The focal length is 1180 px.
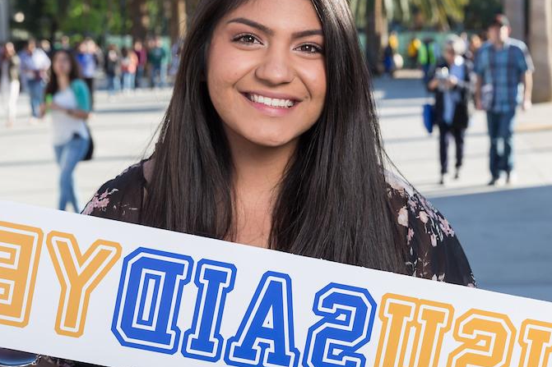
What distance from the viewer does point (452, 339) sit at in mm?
2123

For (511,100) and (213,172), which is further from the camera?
(511,100)

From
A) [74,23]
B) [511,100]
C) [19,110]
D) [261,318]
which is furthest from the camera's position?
[74,23]

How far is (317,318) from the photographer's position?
2.11m

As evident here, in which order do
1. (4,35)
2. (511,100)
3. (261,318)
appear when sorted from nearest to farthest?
1. (261,318)
2. (511,100)
3. (4,35)

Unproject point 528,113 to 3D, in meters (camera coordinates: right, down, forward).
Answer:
(5.28, -1.46, 24.62)

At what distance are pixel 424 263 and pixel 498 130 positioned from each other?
11.4m

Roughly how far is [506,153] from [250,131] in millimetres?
11631

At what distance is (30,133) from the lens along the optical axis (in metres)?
22.4

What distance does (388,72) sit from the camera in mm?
45186

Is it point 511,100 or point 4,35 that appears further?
point 4,35

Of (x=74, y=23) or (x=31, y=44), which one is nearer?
(x=31, y=44)

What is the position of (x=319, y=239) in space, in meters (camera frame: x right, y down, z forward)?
(0.08, 0.10, 2.14)

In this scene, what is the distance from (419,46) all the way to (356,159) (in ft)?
158

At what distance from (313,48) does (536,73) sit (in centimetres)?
2476

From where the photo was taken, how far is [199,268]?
2.09 metres

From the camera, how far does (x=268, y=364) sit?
82.2 inches

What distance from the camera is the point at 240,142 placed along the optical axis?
88.8 inches

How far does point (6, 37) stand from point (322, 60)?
57219 mm

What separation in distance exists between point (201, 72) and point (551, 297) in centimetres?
584

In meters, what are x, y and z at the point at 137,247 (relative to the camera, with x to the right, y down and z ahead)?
(-0.25, 0.11, 2.10)

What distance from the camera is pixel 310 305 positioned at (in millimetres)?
2100

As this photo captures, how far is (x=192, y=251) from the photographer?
2.09 meters
